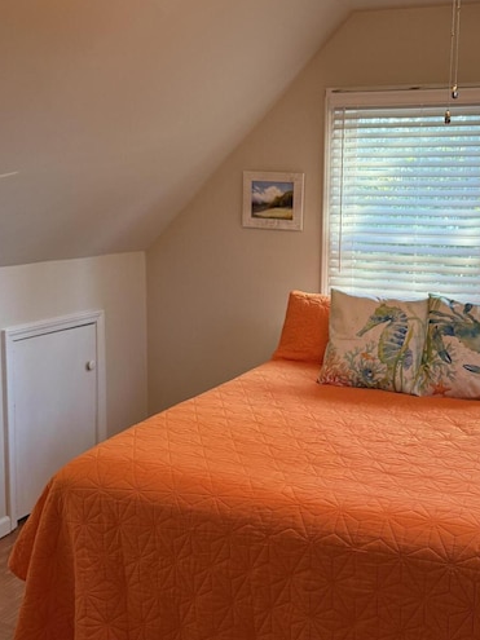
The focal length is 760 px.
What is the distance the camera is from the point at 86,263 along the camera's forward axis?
3674 mm

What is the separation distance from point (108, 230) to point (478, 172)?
5.61 ft

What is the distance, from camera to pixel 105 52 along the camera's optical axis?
251 cm

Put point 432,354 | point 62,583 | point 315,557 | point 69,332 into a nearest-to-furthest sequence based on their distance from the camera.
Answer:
point 315,557 < point 62,583 < point 432,354 < point 69,332

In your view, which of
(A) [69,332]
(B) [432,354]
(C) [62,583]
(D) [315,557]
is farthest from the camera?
(A) [69,332]

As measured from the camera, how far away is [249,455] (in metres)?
2.07

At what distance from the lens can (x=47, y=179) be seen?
2.86 metres

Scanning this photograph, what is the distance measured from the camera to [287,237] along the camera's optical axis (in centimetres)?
379

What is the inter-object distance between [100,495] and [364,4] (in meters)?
2.50

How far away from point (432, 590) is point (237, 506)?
1.59 feet

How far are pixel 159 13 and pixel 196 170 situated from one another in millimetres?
1229

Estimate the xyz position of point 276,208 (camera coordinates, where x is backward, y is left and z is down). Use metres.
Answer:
(-3.78, -0.18, -0.55)

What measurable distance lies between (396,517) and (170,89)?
1.96 m

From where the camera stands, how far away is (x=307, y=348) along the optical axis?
10.7 ft

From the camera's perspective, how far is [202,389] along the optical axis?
415cm

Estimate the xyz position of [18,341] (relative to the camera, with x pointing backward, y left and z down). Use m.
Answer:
(-3.25, 0.91, 0.09)

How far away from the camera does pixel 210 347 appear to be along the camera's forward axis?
4.05 m

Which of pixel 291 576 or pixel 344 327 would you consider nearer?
pixel 291 576

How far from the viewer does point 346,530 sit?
66.4 inches

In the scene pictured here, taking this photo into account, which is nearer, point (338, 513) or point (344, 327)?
point (338, 513)

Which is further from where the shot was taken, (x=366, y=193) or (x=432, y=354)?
(x=366, y=193)

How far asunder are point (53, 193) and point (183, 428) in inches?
46.3

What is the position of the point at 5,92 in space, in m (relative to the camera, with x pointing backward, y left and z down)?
(-2.32, 0.68, -0.67)
